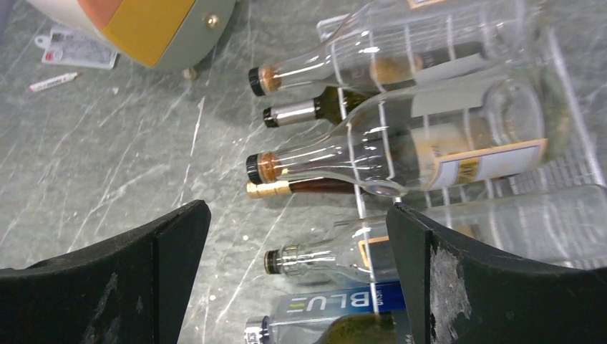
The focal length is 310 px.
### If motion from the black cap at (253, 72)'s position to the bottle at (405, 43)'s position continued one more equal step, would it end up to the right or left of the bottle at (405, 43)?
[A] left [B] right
[B]

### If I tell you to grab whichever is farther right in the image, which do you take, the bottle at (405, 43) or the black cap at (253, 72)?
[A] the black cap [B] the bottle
[B]

